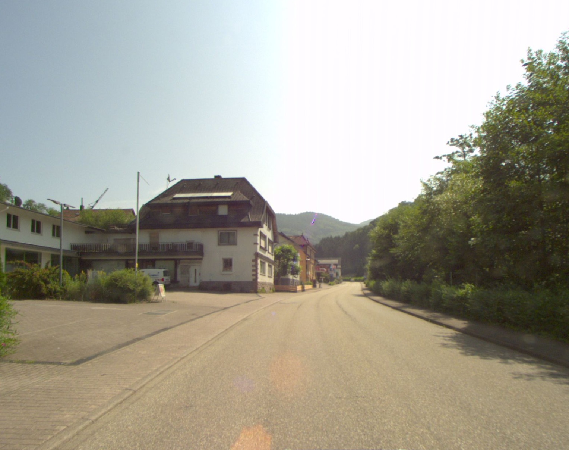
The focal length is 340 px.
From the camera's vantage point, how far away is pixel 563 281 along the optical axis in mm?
10069

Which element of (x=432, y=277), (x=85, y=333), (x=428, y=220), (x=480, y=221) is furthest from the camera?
(x=432, y=277)

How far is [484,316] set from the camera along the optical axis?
10.5 meters

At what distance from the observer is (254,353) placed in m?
7.39

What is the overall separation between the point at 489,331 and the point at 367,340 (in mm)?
3889

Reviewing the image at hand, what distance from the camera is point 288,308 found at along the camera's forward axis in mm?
19033

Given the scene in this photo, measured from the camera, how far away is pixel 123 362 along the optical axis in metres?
6.45

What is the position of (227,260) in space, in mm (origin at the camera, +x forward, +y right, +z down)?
(37500, -6311, 4050)

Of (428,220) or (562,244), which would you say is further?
(428,220)

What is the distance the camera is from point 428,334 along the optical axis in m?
9.76

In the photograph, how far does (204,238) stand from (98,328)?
24116 mm

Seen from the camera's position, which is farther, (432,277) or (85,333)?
(432,277)

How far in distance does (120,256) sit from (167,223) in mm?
5379

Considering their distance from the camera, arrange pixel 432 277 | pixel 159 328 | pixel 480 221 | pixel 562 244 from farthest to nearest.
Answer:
pixel 432 277 → pixel 480 221 → pixel 562 244 → pixel 159 328

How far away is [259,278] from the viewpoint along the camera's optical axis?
109 ft

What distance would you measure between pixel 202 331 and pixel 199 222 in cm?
2446

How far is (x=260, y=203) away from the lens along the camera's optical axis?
3577 centimetres

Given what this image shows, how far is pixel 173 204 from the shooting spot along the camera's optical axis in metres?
35.3

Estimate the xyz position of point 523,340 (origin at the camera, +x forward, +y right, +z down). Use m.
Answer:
(8.20, 6.08, 2.93)

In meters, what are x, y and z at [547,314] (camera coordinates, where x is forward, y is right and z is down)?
(7.92, 6.39, 2.17)

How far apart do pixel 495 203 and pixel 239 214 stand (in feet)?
83.5

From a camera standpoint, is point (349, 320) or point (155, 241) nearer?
point (349, 320)

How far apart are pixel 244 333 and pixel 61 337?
4.84 m
